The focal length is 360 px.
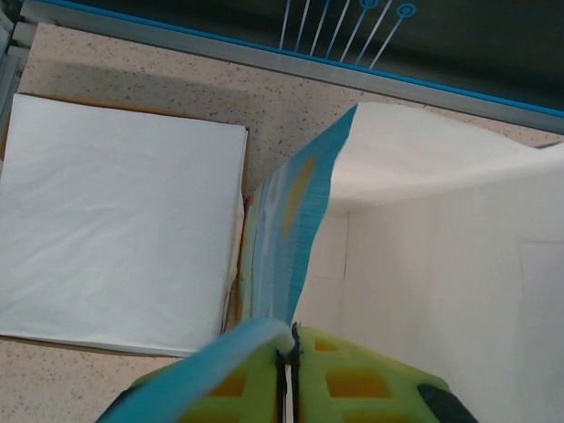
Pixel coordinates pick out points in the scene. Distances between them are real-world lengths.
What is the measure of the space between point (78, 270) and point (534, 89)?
0.53 m

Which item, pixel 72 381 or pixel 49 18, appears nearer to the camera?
pixel 72 381

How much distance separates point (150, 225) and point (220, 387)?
26.1cm

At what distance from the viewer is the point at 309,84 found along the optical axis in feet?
1.33

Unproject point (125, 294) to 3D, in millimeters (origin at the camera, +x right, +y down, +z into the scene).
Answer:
(-131, 70, 296)

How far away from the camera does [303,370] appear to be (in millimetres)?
67

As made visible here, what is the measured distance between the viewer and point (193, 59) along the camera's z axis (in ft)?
1.31

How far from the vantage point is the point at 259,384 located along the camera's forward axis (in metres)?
0.06

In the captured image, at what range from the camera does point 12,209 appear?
29.8 cm

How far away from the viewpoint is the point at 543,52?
36.1 centimetres

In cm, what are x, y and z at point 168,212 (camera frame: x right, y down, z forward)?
(-9.9, 0.1, 31.1)

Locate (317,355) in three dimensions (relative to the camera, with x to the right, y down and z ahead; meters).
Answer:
(0.007, 0.029, 0.072)

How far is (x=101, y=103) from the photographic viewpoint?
0.32m

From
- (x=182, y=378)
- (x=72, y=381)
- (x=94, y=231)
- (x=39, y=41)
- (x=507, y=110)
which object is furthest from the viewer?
(x=507, y=110)

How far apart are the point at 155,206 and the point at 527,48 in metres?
0.40

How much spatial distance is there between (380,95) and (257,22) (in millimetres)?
161

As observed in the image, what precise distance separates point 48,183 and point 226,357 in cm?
30.5

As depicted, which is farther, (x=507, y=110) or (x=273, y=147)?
(x=507, y=110)

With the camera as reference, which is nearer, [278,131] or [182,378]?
[182,378]

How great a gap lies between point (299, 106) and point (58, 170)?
0.25m

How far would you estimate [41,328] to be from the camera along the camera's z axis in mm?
285

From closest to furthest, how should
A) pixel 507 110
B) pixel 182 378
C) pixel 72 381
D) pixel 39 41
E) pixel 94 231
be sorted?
pixel 182 378, pixel 94 231, pixel 72 381, pixel 39 41, pixel 507 110

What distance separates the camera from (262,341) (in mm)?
79
